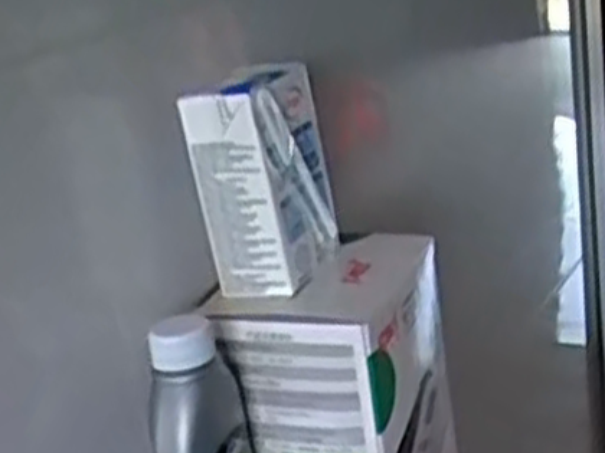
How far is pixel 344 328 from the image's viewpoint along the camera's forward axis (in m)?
0.543

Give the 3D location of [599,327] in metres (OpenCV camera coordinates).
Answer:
(0.341, 0.116, 1.281)

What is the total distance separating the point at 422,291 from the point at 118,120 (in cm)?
19.2

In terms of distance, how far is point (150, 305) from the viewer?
595mm

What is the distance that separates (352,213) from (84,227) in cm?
149.9

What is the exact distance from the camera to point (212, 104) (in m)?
0.549

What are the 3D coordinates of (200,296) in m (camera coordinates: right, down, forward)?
(-0.052, 0.036, 0.591)

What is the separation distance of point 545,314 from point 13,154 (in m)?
1.523

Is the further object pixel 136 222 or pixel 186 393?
pixel 136 222

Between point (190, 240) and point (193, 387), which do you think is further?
point (190, 240)

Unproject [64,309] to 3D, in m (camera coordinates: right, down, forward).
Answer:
(-0.123, 0.043, 0.597)

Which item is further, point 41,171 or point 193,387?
point 41,171

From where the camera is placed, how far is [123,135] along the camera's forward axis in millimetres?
584

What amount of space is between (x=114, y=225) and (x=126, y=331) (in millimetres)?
55

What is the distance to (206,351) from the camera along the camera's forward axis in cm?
52.6

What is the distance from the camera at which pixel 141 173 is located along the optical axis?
58.4cm

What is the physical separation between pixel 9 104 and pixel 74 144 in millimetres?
38

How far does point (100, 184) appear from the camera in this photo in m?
0.591

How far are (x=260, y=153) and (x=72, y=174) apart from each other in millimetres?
107

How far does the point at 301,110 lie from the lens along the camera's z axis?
1.897 feet

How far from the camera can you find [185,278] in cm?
58.9
